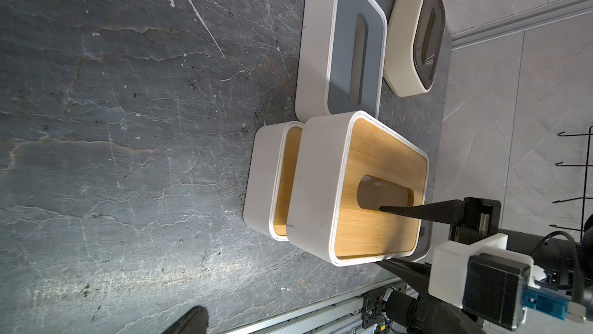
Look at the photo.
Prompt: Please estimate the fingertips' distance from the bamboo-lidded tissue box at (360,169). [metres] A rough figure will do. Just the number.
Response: 0.13

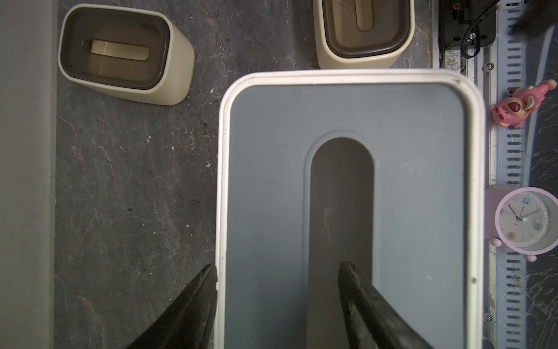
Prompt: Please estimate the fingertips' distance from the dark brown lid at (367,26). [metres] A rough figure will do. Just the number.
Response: 0.30

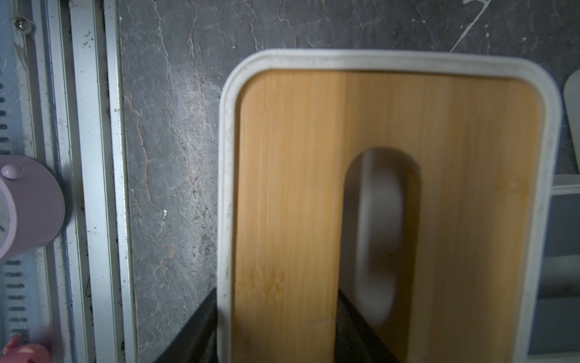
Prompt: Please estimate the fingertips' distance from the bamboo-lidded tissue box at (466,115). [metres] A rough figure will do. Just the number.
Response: 0.10

